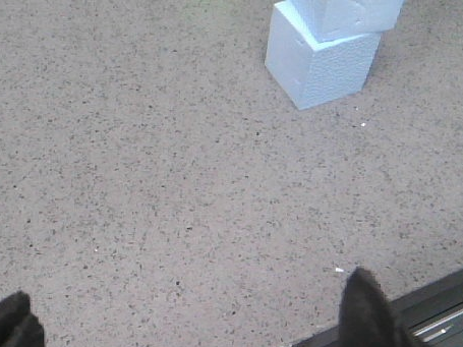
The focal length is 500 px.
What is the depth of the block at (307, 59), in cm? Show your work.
Actual size ~ 8.4 cm
Edges: (267, 44), (364, 80)
Apparent size = sqrt((364 - 267)**2 + (80 - 44)**2) = 103 px
Depth = focal length * actual size / apparent size = 500 * 8.4 / 103 = 40.8 cm
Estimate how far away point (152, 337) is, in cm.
29.8
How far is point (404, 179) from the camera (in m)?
0.37
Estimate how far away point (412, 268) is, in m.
0.33
